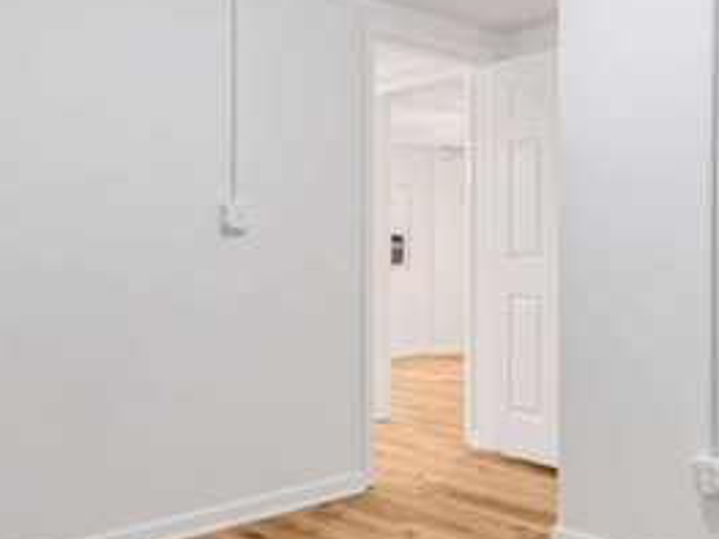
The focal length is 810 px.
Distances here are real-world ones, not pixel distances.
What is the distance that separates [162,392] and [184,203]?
0.75 m

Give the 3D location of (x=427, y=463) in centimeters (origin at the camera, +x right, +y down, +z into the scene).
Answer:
(39, 104, 435)

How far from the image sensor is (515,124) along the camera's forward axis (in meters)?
4.32

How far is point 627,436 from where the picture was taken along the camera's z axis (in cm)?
271

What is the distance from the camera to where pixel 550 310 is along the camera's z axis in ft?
13.6

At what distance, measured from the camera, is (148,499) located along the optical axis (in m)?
3.35

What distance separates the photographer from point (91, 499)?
3.22 m

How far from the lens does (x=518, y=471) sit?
409 cm

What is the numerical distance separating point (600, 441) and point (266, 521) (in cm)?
149

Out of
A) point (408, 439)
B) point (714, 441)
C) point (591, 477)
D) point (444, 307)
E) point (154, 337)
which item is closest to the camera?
point (714, 441)

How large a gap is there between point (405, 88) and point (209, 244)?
10.3 feet

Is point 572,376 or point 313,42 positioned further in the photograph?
point 313,42

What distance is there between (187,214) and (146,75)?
55 centimetres

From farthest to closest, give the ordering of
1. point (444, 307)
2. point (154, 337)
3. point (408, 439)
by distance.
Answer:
point (444, 307), point (408, 439), point (154, 337)

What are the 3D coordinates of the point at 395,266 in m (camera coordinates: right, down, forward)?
(0.46, -0.03, 9.21)

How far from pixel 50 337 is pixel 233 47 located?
135 cm

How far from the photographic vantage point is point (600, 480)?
9.21 ft

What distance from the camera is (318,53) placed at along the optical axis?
3.77 metres

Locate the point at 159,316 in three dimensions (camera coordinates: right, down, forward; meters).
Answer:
(-0.74, 0.18, 3.38)

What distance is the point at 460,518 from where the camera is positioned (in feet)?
11.2

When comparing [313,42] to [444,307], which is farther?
[444,307]

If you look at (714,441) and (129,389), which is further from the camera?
(129,389)

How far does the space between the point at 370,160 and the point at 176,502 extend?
5.63ft
